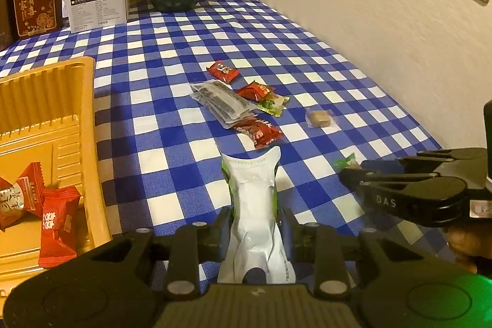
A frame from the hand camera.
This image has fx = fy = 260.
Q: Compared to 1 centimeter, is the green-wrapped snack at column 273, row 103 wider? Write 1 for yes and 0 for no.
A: 1
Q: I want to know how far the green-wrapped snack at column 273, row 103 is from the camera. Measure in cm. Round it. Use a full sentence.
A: In this image, the depth of the green-wrapped snack at column 273, row 103 is roughly 33 centimeters.
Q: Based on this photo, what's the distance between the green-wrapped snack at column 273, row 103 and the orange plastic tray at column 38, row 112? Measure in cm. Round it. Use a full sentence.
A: The vector from the green-wrapped snack at column 273, row 103 to the orange plastic tray at column 38, row 112 has a length of 30 centimeters.
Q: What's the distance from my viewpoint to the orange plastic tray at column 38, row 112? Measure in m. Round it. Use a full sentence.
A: Seen from the camera, the orange plastic tray at column 38, row 112 lies at a depth of 0.23 meters.
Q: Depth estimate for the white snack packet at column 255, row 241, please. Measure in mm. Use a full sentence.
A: The white snack packet at column 255, row 241 is at a depth of 137 millimeters.
